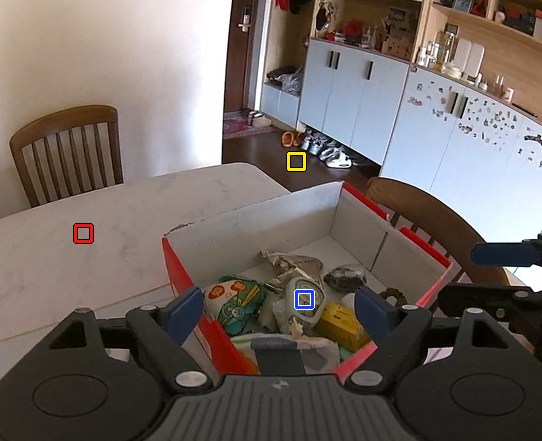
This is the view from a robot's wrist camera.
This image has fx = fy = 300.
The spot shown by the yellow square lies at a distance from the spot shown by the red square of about two hundred eleven centimetres.
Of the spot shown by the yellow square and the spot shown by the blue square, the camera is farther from the spot shown by the yellow square.
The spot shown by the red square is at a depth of forty-four centimetres.
